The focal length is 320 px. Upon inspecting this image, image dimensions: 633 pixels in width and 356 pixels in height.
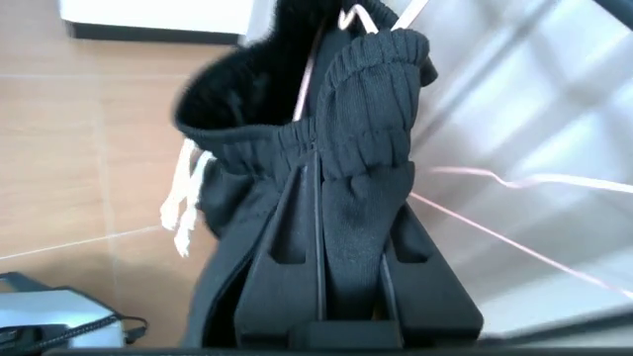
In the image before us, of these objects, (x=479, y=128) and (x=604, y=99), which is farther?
(x=479, y=128)

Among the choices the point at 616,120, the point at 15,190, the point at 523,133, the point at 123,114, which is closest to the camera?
the point at 616,120

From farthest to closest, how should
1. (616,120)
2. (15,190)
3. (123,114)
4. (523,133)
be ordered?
(123,114), (15,190), (523,133), (616,120)

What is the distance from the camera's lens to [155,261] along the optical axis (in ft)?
3.58

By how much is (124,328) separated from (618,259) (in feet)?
3.85

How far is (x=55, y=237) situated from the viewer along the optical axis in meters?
1.02

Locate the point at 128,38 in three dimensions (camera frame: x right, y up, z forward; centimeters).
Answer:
(-91.3, 68.5, 155.8)

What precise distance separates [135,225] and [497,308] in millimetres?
1149

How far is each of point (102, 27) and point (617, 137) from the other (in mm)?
1900

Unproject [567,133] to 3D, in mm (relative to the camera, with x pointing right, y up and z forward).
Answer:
(468, 79, 580)

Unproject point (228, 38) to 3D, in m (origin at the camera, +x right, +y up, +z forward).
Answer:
(-0.462, 0.761, 1.740)

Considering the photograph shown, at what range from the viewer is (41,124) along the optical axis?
1.20 meters

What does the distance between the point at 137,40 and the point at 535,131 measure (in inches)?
68.06

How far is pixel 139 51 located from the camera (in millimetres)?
1558

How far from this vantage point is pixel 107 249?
3.472ft

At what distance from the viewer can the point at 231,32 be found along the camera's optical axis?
5.631 feet

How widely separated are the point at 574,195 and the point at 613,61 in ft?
0.77

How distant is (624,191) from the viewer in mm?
517

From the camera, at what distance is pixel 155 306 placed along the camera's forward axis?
102.4 cm

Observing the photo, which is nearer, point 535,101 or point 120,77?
point 535,101

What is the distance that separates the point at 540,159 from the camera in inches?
24.74

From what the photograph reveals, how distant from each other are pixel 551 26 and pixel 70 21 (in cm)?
181.2
